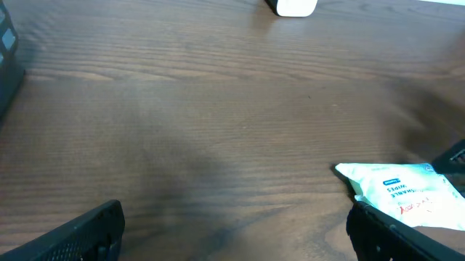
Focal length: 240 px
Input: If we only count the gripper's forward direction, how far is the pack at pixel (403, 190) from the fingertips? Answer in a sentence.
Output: The fingertips would draw level with the pack at pixel (403, 190) after a forward move of 10.6 cm.
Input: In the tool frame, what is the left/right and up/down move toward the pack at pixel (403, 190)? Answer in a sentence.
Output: The sideways and vertical offset from the gripper's axis to the pack at pixel (403, 190) is 16.3 cm right and 7.8 cm down.
